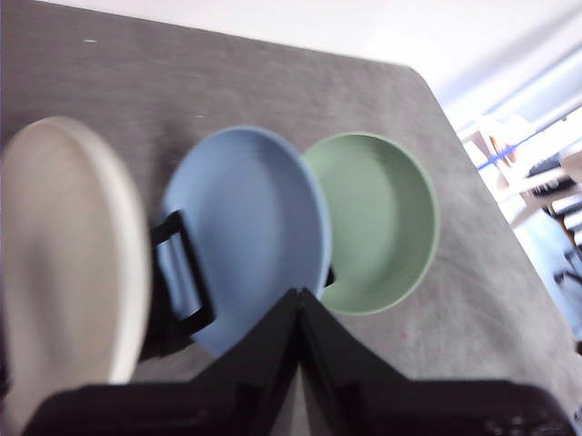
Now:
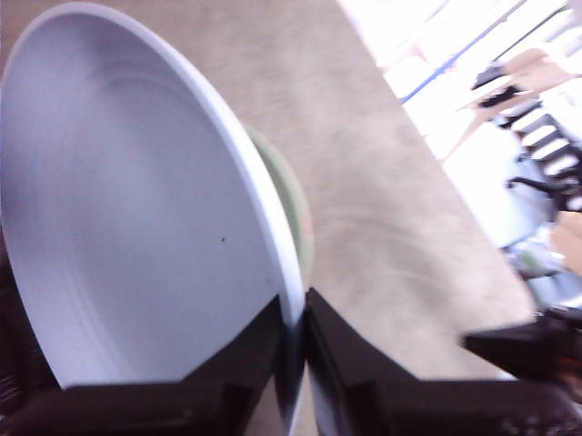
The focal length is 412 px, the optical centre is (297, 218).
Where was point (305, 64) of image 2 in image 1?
[398, 125]
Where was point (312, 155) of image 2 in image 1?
hidden
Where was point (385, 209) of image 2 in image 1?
[460, 253]
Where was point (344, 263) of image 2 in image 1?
[426, 290]
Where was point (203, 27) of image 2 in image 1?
[325, 87]
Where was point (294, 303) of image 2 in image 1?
moved
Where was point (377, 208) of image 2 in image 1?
[454, 251]
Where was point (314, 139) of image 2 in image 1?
hidden
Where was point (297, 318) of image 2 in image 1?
moved
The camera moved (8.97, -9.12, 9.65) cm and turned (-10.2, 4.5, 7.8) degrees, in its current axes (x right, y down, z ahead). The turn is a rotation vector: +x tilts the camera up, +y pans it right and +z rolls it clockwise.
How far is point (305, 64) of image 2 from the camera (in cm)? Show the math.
Same point in image 1: (398, 125)
Lens distortion: small
Without the rotation = (398, 125) rotated by (10.2, -4.5, -7.8) degrees = (350, 35)
Parallax in x = 350 − 305 = 45 px
Pixels from centre = 350 − 297 = 53 px
Depth = (focal length × move right − pixels from centre × move ahead) / parallax = (412 × 8.97 − 53 × 9.65) / 45 = (3695.64 − 511.45) / 45 = 3184.19 / 45 = 70.8 cm
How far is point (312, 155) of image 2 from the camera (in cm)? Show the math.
Same point in image 1: hidden, so can't triangulate
Depth ≈ 61.6 cm
